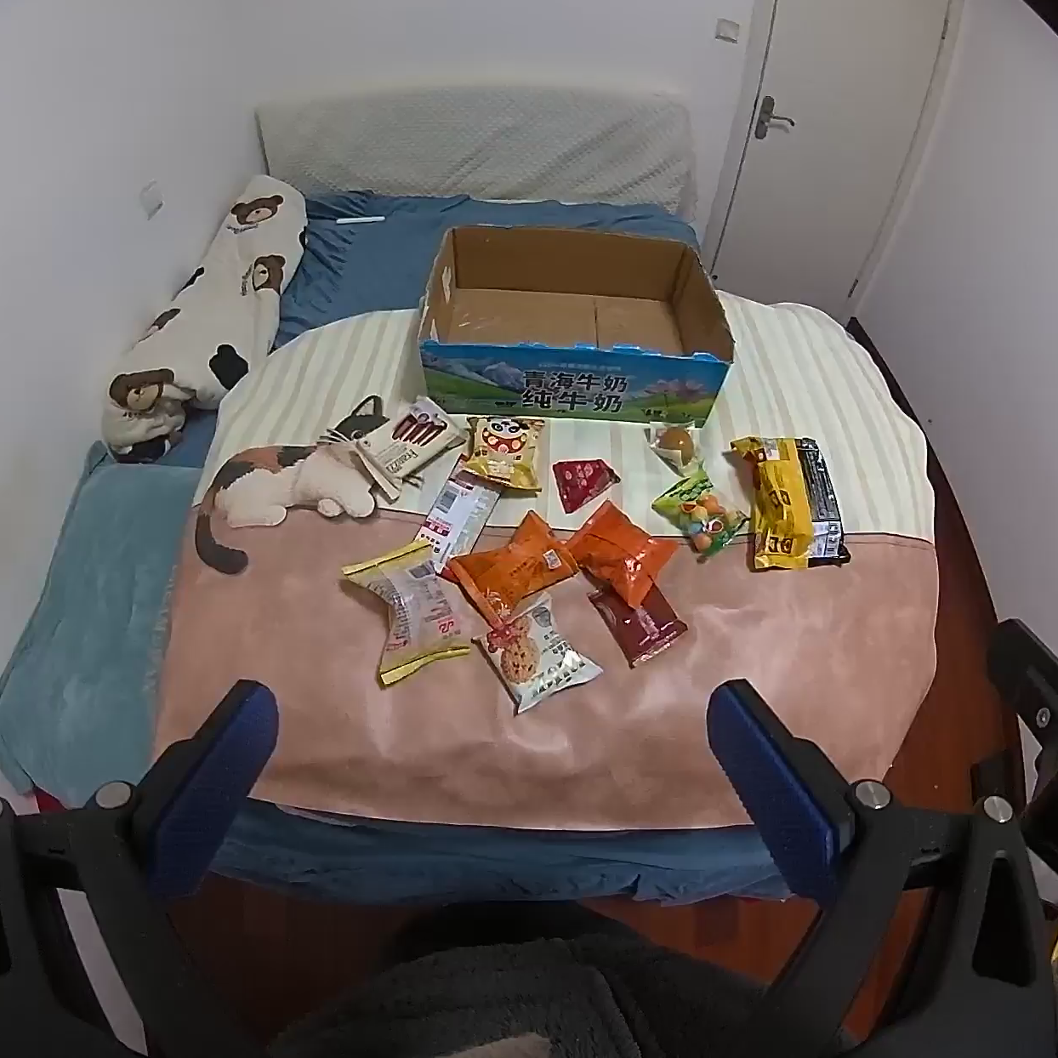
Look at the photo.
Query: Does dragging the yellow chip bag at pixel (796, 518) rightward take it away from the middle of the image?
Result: Yes
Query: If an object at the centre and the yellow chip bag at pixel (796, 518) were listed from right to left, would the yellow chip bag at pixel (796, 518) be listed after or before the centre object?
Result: Before
